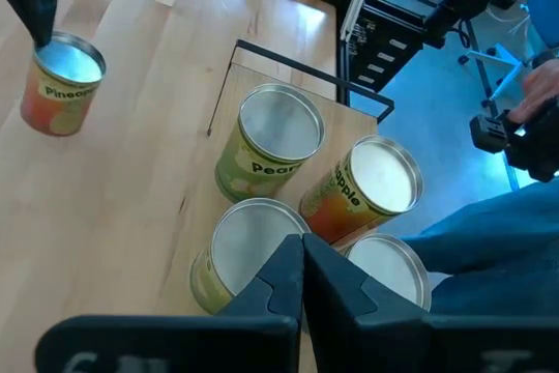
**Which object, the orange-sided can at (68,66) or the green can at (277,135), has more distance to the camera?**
orange-sided can

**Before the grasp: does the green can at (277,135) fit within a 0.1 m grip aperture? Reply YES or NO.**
YES.

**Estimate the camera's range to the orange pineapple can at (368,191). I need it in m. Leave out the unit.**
0.248

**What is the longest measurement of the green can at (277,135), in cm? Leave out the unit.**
11.2

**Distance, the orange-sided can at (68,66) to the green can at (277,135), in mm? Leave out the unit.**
249

